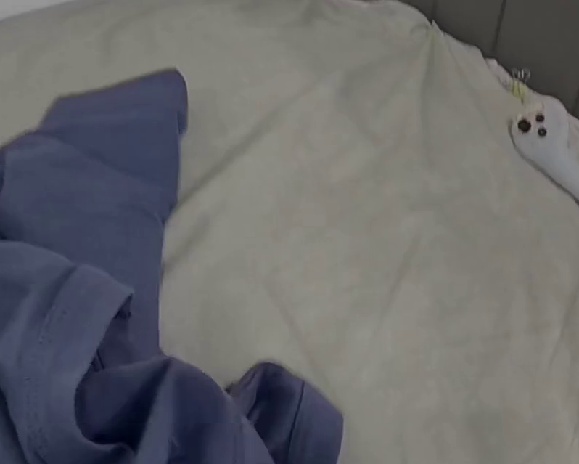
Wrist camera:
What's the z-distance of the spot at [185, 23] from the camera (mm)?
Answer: 550 millimeters.
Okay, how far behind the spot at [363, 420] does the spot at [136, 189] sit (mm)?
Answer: 58 millimeters.
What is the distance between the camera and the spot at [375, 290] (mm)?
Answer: 208 millimeters.
